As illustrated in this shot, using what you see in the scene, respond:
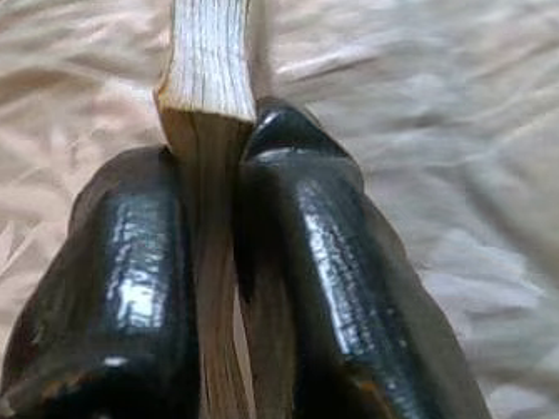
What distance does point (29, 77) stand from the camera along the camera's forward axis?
0.375 m

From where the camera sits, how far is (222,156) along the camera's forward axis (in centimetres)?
8.3

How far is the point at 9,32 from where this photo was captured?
1.335ft

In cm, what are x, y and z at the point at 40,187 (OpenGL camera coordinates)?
(-11.4, 1.1, -31.1)

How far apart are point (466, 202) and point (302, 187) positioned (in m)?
0.217

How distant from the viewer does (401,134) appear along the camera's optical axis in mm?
305

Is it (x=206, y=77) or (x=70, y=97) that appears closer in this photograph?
(x=206, y=77)

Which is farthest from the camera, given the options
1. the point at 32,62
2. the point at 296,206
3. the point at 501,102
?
the point at 32,62

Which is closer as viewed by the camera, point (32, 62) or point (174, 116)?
point (174, 116)

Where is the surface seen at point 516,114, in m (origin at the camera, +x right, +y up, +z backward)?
(0.099, 0.040, -0.302)

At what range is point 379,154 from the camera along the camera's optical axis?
299 millimetres

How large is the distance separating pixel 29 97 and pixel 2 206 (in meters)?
0.083

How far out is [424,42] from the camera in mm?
339

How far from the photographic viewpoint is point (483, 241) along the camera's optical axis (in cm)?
26.6

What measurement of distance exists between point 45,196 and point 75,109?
65mm

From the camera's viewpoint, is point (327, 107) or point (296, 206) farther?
point (327, 107)

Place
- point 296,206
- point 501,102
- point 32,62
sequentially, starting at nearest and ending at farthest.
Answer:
point 296,206 → point 501,102 → point 32,62

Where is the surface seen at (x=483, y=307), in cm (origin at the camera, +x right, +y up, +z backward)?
(7.2, -3.6, -24.9)

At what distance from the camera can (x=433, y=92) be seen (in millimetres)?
318

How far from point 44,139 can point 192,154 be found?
0.281m

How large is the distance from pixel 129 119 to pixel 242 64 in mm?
264

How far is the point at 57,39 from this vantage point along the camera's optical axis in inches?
15.48

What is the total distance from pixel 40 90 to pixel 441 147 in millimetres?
215
